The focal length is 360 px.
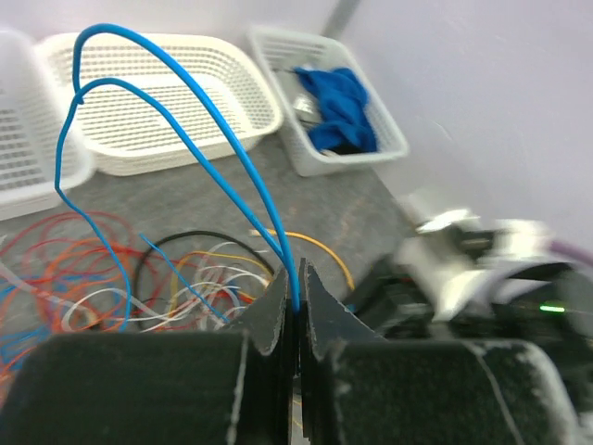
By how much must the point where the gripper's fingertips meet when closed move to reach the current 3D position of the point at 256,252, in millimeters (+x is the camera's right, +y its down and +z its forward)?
(-73, 28, 445)

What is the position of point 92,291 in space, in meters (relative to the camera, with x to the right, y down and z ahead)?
(-0.269, 0.087, 0.462)

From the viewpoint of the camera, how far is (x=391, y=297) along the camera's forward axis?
0.221m

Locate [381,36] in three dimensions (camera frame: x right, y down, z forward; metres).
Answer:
(0.173, -0.408, 0.785)

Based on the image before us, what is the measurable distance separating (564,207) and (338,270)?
40.8cm

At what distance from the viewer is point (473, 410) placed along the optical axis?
2.9cm

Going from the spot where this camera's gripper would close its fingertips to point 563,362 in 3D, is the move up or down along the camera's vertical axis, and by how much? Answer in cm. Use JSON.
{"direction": "down", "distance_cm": 6.3}

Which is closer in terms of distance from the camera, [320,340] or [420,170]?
[320,340]

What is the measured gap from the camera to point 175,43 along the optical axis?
647 millimetres

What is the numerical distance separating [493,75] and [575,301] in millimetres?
570

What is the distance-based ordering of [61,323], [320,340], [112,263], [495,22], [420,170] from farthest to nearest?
[420,170] > [495,22] > [112,263] > [61,323] > [320,340]

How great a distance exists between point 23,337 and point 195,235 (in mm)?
245

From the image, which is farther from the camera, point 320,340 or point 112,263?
point 112,263

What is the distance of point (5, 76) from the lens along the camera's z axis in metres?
0.506

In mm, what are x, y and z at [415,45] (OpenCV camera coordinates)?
(232, -363, 736)

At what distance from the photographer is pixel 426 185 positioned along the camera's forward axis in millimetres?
807

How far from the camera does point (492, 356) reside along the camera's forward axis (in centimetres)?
3.2

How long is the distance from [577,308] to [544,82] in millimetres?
539

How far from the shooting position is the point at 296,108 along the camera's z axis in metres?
0.707

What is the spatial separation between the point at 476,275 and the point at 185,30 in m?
0.663

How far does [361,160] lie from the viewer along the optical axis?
2.225ft

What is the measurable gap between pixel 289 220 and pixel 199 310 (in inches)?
9.26

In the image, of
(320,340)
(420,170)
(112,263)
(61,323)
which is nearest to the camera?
(320,340)

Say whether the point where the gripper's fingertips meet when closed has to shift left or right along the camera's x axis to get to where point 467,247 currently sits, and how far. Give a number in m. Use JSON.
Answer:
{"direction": "right", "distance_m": 0.095}

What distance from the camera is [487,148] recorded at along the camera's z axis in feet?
2.261

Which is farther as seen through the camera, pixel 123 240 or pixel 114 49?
pixel 114 49

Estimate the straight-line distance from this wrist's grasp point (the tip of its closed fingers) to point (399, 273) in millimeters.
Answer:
112
